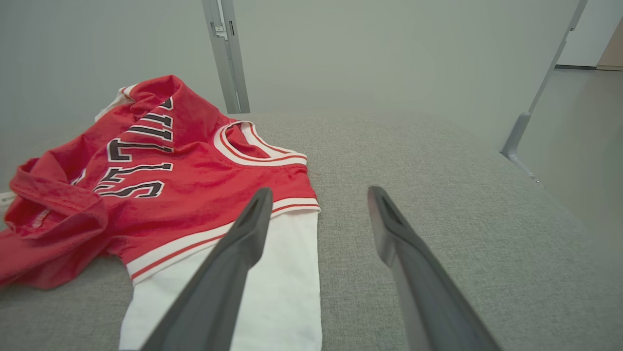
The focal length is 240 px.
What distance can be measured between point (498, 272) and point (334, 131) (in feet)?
0.875

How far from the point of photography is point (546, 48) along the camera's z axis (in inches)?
27.57

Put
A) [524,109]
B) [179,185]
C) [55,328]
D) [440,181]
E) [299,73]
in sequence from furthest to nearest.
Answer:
[524,109] > [299,73] > [440,181] > [179,185] > [55,328]

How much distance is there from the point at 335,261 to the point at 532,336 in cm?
14.7

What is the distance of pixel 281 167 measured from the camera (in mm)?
273

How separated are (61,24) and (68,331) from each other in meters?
0.798

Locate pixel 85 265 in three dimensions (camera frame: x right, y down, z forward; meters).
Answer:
(-0.184, 0.074, 0.188)

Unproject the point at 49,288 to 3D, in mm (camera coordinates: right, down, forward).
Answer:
(-205, 89, 176)

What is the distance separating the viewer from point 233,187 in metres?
0.245

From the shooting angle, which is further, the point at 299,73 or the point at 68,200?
the point at 299,73

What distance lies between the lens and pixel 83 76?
0.646m

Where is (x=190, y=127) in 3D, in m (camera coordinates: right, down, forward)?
(-0.142, -0.056, 0.282)

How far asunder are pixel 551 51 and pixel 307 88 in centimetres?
77.2

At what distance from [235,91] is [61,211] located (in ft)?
2.009

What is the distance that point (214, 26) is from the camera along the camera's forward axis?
0.612m

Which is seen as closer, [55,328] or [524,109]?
[55,328]

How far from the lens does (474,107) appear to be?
0.801 m

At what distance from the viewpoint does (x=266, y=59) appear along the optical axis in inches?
26.22

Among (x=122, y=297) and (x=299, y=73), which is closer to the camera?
(x=122, y=297)

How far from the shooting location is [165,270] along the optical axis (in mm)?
182

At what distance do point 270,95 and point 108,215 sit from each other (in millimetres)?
603

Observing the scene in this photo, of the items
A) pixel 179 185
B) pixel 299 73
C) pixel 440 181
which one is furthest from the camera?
pixel 299 73

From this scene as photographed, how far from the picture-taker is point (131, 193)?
21.9 cm
